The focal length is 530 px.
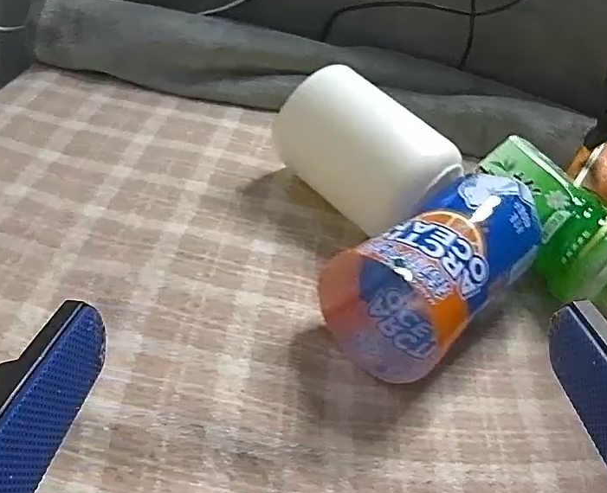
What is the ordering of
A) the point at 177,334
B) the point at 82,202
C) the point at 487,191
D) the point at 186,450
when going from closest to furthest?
the point at 186,450
the point at 177,334
the point at 487,191
the point at 82,202

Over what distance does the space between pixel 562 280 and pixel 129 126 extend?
0.286 m

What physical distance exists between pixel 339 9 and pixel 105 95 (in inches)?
7.48

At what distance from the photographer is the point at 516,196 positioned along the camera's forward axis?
0.849 feet

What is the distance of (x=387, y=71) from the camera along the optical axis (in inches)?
15.23

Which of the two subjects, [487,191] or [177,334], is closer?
[177,334]

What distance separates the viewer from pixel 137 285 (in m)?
0.248

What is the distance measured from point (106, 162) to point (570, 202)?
0.275 m

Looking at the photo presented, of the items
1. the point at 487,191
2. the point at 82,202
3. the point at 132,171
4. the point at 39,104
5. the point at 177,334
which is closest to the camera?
the point at 177,334

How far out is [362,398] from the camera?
0.759 feet

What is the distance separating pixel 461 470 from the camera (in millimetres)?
210

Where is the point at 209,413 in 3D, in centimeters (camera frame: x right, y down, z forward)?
(-3.8, 6.9, 20.9)

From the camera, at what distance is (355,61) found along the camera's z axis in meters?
0.384

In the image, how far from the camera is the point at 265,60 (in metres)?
0.371

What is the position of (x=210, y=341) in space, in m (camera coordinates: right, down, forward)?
(-0.041, 0.043, 0.235)

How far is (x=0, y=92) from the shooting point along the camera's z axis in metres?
0.333

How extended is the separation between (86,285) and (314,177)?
0.139m

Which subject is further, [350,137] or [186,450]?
[350,137]

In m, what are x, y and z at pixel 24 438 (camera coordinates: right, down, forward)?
(-0.046, 0.034, 0.077)

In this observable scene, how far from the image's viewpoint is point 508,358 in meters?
0.264

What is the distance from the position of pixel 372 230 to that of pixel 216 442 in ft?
0.465

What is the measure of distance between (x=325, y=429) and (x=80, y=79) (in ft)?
1.004

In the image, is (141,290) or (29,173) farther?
(29,173)
